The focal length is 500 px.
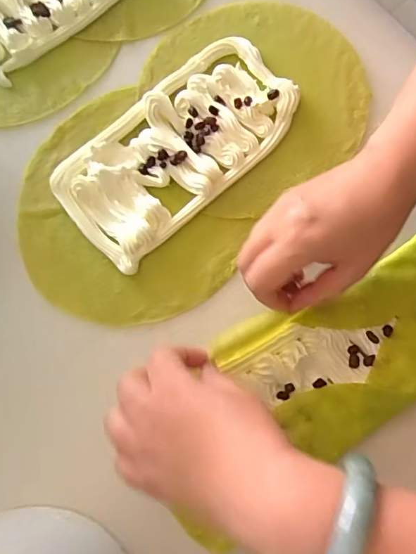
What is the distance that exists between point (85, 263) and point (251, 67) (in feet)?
0.739

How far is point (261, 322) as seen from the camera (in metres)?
0.370

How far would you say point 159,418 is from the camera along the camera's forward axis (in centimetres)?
30.1

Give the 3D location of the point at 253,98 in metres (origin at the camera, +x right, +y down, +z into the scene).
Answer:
(0.041, -0.160, 0.427)

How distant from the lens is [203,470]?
0.893 feet

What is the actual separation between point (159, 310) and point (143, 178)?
11.2cm

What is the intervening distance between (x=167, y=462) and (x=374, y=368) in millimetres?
170

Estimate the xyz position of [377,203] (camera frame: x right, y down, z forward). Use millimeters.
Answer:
(110, -48, 309)

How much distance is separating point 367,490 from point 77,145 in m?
0.354

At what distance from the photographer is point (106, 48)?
1.510ft

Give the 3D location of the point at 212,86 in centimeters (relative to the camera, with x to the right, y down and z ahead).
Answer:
(0.5, -17.1, 43.2)

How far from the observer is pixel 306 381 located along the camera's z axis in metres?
0.383

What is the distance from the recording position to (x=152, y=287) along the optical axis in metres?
0.422

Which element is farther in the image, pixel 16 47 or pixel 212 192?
pixel 16 47

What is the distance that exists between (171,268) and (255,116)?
0.492ft

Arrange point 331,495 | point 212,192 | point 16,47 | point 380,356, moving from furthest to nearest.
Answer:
point 16,47, point 212,192, point 380,356, point 331,495

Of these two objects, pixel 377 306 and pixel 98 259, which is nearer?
pixel 377 306

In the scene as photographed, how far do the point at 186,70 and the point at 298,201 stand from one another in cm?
20.3

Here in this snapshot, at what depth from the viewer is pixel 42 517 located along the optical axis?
38.5 centimetres

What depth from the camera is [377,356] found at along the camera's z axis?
1.222ft

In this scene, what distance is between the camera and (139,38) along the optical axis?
464 mm

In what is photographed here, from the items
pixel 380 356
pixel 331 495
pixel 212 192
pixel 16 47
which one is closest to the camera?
pixel 331 495

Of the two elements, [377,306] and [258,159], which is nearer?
[377,306]
